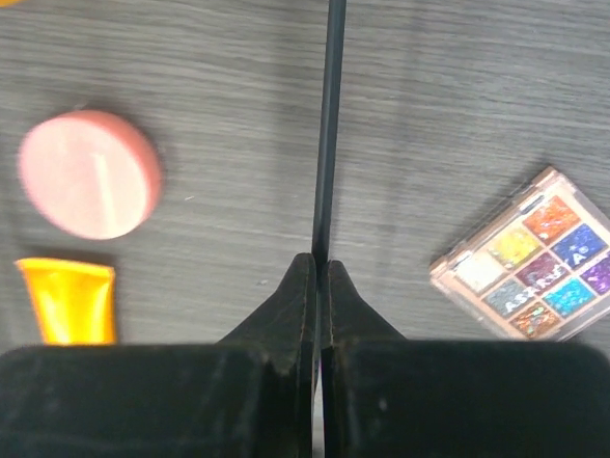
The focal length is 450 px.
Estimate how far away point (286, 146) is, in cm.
19.0
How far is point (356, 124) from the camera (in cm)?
18.3
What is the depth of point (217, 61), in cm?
17.6
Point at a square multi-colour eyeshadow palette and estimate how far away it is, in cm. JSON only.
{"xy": [549, 268], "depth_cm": 19.9}
